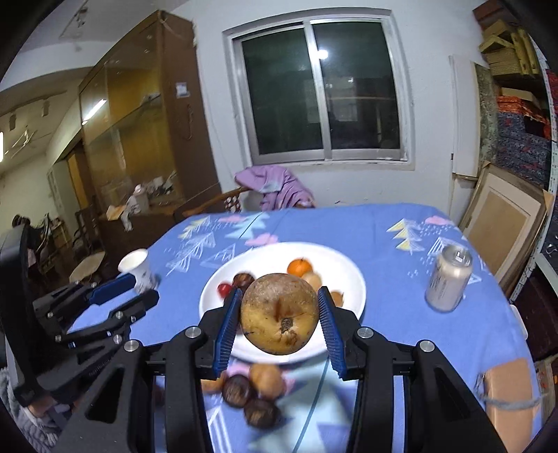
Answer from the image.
> From the surface at x=325, y=79, how far is the silver can seen at x=448, y=282? (Unit: mm) Digits only.
1415
